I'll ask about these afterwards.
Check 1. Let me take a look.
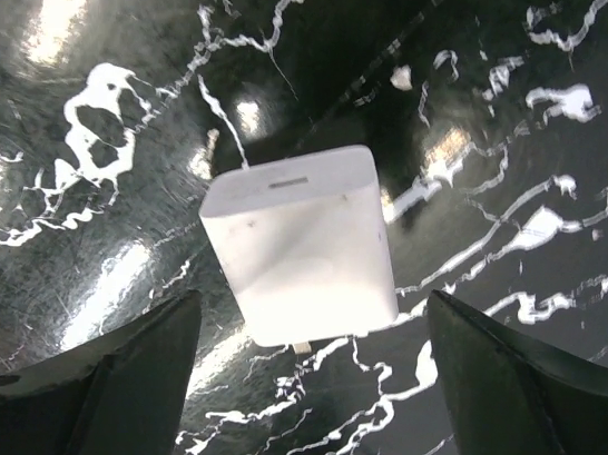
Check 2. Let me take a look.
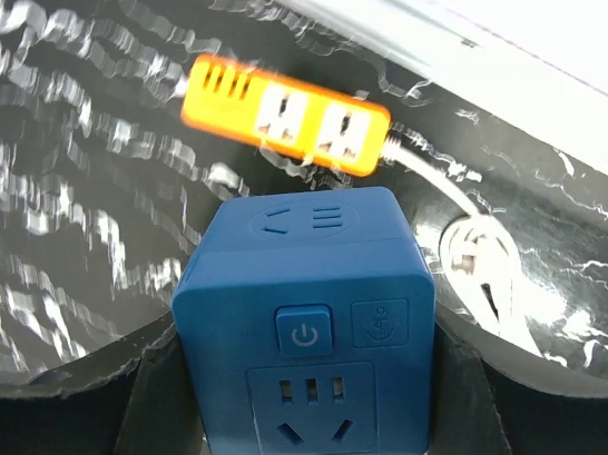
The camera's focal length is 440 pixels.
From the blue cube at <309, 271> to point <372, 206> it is 4 cm.
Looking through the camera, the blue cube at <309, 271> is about 10 cm away.
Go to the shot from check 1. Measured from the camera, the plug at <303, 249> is 13 cm away.
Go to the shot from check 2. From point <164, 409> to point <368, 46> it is 32 cm.
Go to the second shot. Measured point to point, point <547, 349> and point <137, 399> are 36 cm apart.
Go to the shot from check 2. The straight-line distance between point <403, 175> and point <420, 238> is 5 cm.
